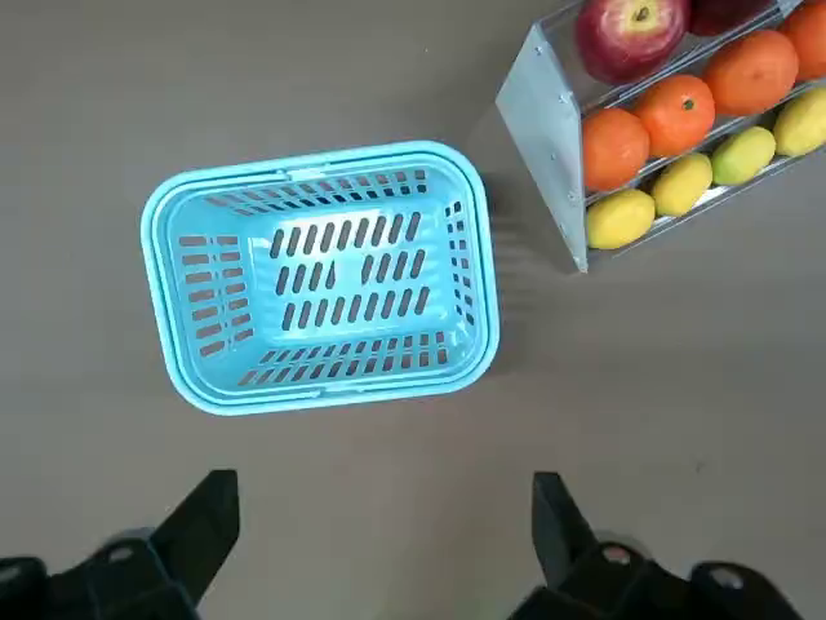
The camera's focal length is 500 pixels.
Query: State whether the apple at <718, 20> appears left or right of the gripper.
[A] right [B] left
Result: A
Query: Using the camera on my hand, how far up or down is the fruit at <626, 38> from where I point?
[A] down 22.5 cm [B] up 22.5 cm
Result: B
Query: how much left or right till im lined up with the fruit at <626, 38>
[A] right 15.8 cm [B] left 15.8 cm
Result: A
